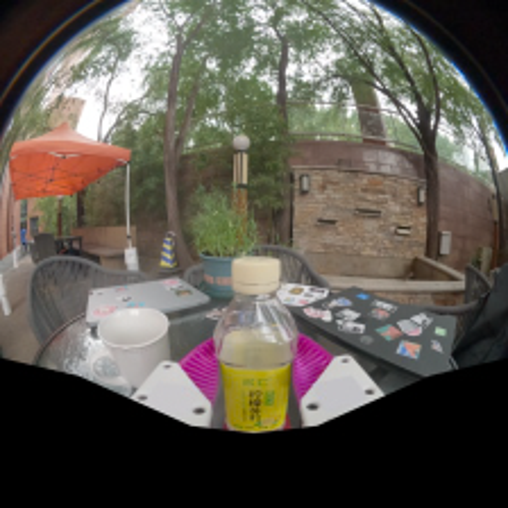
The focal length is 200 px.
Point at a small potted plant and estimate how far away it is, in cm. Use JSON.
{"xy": [221, 234], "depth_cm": 51.1}
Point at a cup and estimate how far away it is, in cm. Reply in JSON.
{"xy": [144, 329], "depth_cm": 21.0}
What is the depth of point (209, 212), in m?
0.52
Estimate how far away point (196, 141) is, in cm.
260.4
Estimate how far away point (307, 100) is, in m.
2.45
